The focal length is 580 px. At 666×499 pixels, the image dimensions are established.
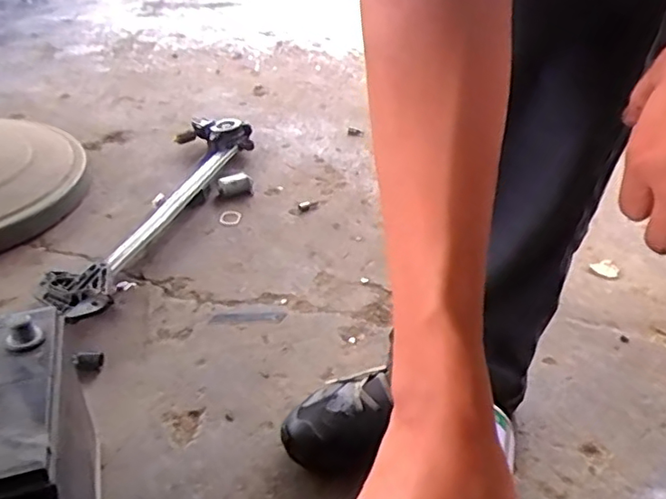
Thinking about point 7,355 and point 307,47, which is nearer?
point 7,355

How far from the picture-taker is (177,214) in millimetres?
908

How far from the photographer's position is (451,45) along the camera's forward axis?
0.246 metres

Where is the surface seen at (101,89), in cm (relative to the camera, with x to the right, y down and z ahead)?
(-54.6, -37.7, 136.2)

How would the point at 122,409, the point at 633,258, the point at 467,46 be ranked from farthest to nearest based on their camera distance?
the point at 633,258
the point at 122,409
the point at 467,46

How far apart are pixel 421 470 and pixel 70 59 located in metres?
1.593

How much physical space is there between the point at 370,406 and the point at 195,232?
467mm

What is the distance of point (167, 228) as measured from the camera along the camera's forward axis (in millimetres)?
879

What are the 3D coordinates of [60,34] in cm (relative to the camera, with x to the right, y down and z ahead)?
(-82.7, -65.1, 174.9)

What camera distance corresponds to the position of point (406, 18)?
244 mm

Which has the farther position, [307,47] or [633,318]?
[307,47]

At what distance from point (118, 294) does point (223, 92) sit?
0.779m

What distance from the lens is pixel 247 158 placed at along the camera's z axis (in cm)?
108.7

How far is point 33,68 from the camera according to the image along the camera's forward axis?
4.911ft

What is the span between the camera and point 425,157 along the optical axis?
10.37 inches

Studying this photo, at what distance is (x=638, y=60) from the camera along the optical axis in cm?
36.5

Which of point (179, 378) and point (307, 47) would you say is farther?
point (307, 47)

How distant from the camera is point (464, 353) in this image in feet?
0.905

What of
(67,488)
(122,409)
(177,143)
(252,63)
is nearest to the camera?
(67,488)

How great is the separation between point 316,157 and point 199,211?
0.286 m

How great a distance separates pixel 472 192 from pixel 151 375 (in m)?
0.507

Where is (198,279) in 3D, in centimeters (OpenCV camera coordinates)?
(-18.8, 4.2, 80.8)

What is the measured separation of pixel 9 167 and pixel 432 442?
0.865 metres
